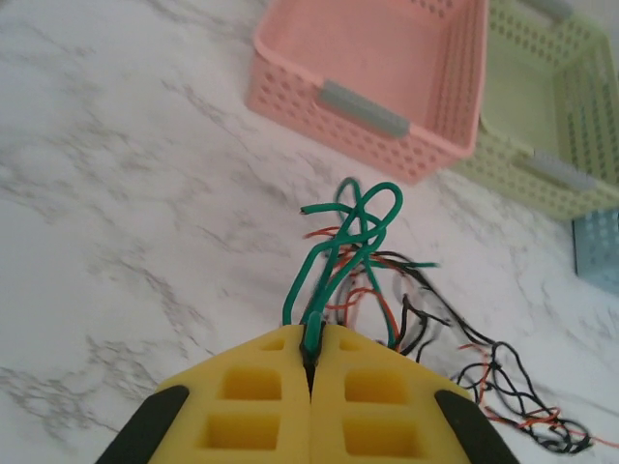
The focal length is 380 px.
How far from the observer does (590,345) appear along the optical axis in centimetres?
40.7

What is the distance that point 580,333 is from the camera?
409 mm

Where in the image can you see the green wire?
(340,238)

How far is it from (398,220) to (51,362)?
1.007ft

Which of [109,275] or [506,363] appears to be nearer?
[109,275]

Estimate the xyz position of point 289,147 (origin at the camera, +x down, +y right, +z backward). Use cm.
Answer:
(-8.1, -1.8, -36.6)

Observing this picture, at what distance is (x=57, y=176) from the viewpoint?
0.931ft

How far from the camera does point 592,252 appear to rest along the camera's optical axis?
426mm

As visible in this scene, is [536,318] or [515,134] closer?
[536,318]

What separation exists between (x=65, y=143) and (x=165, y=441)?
31.2 cm

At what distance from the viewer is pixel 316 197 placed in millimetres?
355

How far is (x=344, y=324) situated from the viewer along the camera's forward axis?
12.53 inches

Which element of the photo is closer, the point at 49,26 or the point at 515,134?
the point at 49,26

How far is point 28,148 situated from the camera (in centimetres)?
28.4

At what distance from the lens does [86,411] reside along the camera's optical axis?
239 mm

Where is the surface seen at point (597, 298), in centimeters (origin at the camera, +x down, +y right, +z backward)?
(7.9, 34.0, -43.8)

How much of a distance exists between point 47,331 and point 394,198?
1.022 ft

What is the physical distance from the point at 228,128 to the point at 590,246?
1.389 feet
